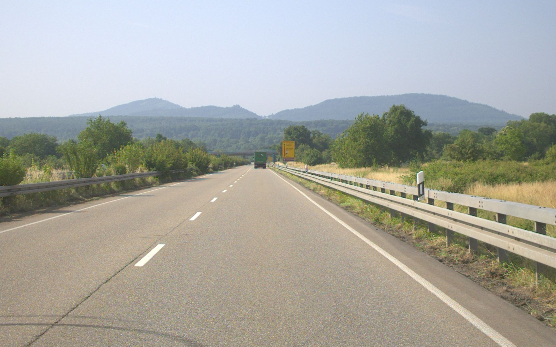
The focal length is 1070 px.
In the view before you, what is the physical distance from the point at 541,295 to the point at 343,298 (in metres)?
2.42

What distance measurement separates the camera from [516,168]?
252 ft

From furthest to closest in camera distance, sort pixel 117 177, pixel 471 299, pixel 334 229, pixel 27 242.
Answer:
1. pixel 117 177
2. pixel 334 229
3. pixel 27 242
4. pixel 471 299

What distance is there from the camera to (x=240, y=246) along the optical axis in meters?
18.8

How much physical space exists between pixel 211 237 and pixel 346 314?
10.3 meters

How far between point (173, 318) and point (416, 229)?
1372 centimetres

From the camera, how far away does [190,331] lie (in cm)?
941

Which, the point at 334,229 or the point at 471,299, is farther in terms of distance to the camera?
the point at 334,229

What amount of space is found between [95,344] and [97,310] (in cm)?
197

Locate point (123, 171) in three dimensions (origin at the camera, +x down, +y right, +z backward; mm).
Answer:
(-98, -7475, -51617)

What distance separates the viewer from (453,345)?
349 inches

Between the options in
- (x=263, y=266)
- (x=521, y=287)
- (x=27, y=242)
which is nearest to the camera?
(x=521, y=287)

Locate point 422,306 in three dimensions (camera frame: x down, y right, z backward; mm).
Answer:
(1374, 1498, -11077)

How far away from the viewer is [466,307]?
1108 centimetres

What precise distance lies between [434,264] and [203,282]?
3.89 m

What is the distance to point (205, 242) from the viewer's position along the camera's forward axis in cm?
1952

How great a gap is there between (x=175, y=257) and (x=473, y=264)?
4.56m

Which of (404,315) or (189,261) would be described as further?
(189,261)

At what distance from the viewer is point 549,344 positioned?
887 centimetres

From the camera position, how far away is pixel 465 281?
528 inches

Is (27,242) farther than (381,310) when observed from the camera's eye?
Yes

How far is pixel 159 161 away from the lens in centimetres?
7489

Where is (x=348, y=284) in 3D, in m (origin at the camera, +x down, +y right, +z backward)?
(1.34, 0.85, -12.99)
